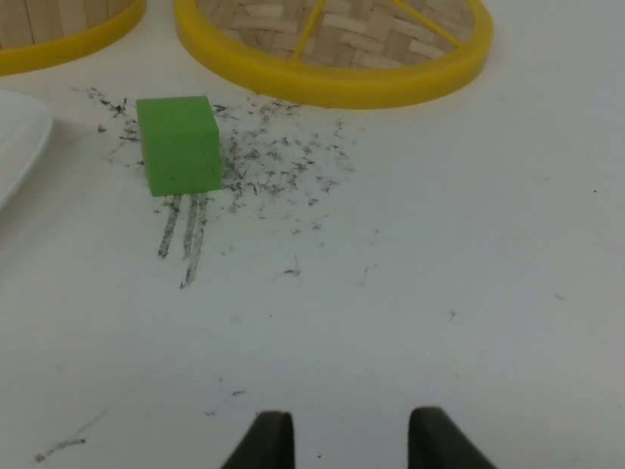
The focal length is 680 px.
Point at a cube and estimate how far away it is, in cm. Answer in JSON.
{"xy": [176, 119], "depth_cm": 32.7}
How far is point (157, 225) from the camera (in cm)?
32.1
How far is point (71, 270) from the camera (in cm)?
29.6
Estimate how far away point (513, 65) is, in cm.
46.9
